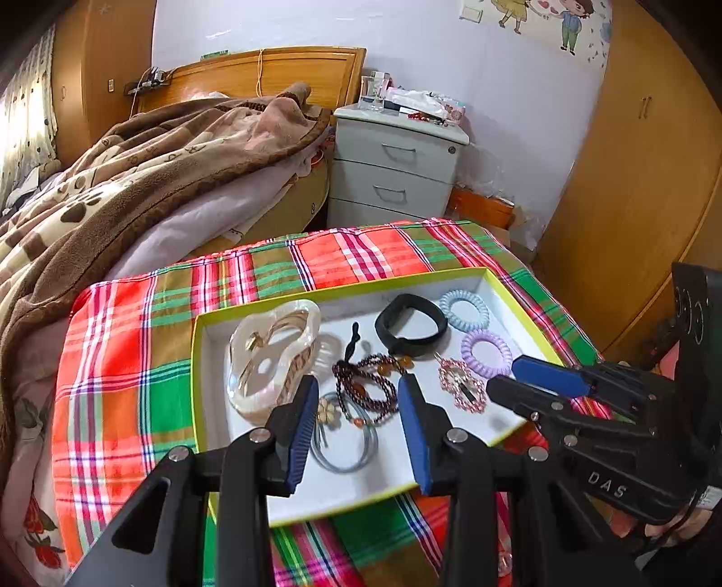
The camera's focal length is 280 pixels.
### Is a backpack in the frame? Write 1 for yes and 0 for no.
0

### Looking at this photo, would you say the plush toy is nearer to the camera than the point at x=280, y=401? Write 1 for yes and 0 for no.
No plush toy visible

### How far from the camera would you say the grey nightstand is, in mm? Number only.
761

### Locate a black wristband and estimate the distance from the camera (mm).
x=411, y=325, 244 mm

